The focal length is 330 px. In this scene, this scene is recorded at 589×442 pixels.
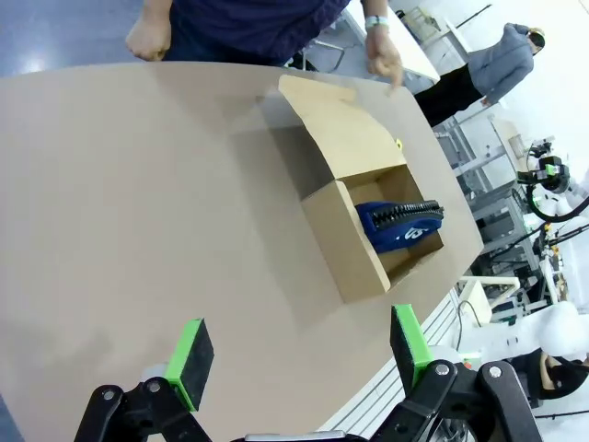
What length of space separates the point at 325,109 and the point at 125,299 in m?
0.440

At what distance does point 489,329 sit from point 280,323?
749mm

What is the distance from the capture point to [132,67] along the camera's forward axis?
42.6 cm

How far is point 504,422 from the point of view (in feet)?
0.238

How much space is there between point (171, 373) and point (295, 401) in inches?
13.73

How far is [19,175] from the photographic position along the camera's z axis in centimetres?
28.5

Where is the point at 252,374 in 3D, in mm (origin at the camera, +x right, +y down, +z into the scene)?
(-56, 185, 389)

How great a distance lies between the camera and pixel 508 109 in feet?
10.297

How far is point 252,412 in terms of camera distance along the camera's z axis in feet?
1.207

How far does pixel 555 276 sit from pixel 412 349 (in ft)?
8.999

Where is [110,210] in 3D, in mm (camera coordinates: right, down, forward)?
(-218, -19, 349)

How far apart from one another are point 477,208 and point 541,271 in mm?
736

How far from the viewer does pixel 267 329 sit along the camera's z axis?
1.398 ft

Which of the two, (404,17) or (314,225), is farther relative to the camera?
(404,17)

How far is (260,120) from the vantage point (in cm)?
55.1

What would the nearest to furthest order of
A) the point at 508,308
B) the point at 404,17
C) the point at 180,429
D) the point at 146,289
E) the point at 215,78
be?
the point at 180,429 → the point at 146,289 → the point at 215,78 → the point at 508,308 → the point at 404,17

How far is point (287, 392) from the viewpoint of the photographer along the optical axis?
407 mm

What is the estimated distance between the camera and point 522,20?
2.677 m

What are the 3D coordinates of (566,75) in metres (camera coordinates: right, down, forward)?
(2.981, -1.664, 2.534)

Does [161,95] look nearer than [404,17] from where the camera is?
Yes

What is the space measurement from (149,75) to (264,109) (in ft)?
0.696

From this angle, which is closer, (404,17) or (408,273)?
(408,273)

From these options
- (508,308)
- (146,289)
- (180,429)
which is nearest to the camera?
(180,429)
